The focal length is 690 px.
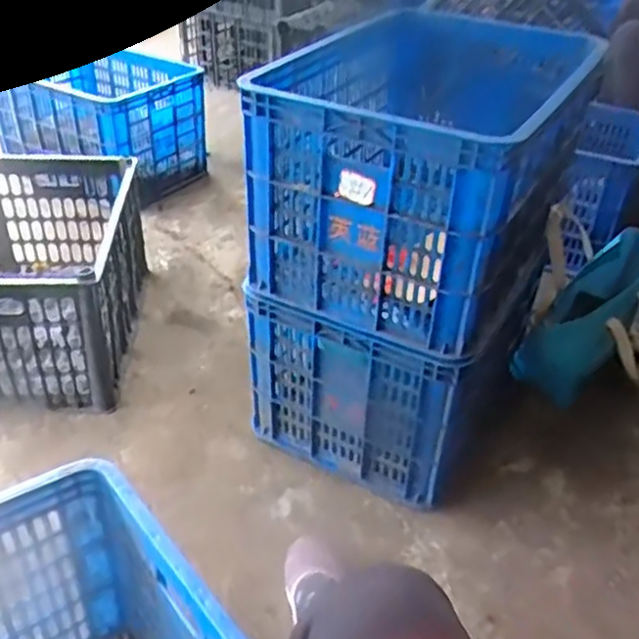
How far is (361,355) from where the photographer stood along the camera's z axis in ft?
3.28

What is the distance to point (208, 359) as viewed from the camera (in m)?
1.40

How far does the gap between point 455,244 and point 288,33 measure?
1.00 metres

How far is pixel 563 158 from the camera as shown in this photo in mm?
971

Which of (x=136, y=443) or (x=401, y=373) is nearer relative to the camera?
(x=401, y=373)

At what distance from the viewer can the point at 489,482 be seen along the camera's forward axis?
45.48 inches

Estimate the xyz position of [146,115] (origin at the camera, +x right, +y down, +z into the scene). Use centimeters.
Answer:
(-44.3, -52.1, 176.9)

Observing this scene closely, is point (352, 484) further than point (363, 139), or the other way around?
point (352, 484)

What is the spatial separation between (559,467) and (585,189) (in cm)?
67.9

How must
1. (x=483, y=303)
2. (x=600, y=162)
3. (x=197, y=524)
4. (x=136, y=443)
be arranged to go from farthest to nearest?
(x=600, y=162) → (x=136, y=443) → (x=197, y=524) → (x=483, y=303)

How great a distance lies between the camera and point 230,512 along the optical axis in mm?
1107

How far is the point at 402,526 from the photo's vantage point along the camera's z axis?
111.7 centimetres

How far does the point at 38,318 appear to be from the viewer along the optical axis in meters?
1.14

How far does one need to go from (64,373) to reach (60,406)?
6.5cm

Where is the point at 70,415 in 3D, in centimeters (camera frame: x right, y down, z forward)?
(-43.8, 16.9, 121.9)

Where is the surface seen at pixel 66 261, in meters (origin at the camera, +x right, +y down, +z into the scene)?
(-0.579, -0.132, 1.579)

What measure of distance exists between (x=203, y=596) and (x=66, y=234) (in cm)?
112.6

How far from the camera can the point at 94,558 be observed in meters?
0.83

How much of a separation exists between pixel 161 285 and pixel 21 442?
445 mm

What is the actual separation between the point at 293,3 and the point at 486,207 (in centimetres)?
157.7

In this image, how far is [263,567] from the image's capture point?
40.06 inches

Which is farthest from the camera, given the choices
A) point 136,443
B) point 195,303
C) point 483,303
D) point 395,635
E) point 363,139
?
point 195,303

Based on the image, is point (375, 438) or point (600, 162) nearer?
point (375, 438)
